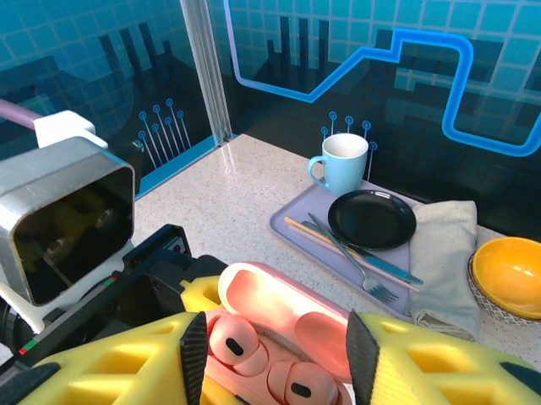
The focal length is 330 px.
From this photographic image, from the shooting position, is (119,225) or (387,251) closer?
(119,225)

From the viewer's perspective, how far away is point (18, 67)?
53.7 cm

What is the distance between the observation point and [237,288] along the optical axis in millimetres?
119

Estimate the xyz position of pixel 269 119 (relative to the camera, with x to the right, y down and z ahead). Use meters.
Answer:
(-0.006, -0.207, 0.791)

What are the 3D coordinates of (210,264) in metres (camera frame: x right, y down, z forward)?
(-0.027, 0.026, 0.149)

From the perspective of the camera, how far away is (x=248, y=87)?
2.551 ft

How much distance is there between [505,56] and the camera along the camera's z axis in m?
0.428

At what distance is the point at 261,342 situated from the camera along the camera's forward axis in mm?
112

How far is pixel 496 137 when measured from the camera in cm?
48.9

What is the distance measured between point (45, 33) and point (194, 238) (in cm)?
42.7

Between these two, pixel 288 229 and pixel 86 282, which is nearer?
pixel 86 282

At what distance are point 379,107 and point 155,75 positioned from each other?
1.576 feet

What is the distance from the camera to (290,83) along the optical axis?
687 mm

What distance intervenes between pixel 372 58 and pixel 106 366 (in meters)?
0.587

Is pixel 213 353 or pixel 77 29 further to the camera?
pixel 77 29

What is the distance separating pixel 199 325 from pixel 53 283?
2.04 inches

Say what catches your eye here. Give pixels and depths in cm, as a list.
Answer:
- folded cloth (444, 262): 49.3 cm
- black plate (371, 218): 59.4 cm
- lilac tray (318, 205): 64.3 cm
- orange bowl (511, 274): 44.7 cm
- pale blue mug (343, 164): 59.2 cm

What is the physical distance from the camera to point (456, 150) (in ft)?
1.766
